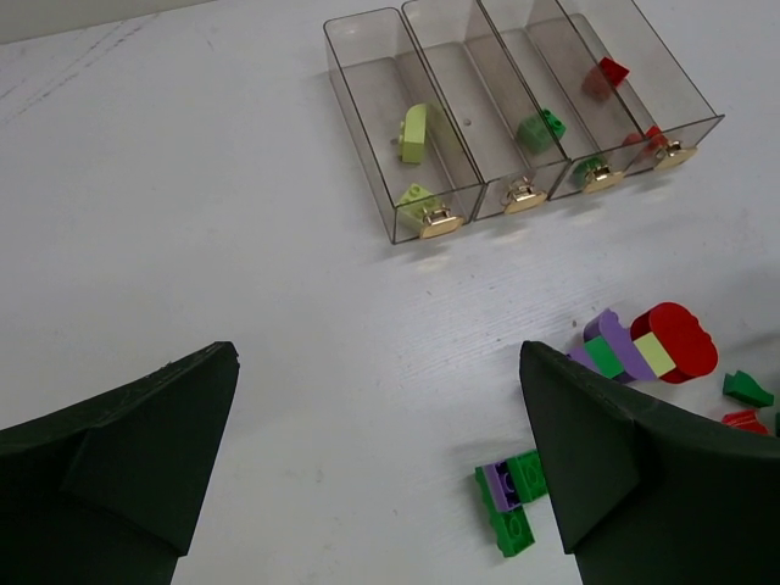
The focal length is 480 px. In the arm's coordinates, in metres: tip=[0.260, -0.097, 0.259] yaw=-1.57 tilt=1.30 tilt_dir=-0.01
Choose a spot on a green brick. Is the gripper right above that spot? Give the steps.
Green brick: at (597, 347)
Where the gripper would land: (377, 445)
Offset right in the picture ≈ 0.169 m
Offset up in the picture ≈ 0.066 m
Picture right, in the arm's axes = (cos(yaw), sin(yaw)) = (cos(-1.57), sin(-1.57)) = (0.001, -1.000)
Picture up, in the arm's axes = (-sin(yaw), cos(yaw)) = (1.000, 0.001)
Move = offset right × picture right + offset up × picture up = 0.169 × (0.001, -1.000) + 0.066 × (1.000, 0.001) = (0.066, -0.169) m
Target = tip + move = (0.260, -0.097) + (0.066, -0.169) = (0.326, -0.266) m
Distance to move = √(0.066² + (-0.169)²) = 0.181 m
Lined up (within 0.02 m)? 0.181 ≥ 0.02, so no
